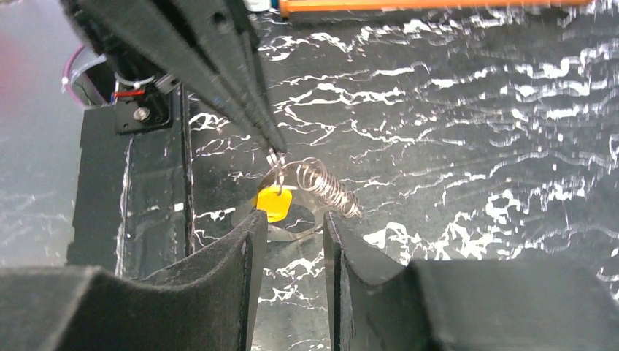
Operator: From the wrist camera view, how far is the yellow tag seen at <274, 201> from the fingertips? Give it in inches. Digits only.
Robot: 2.0
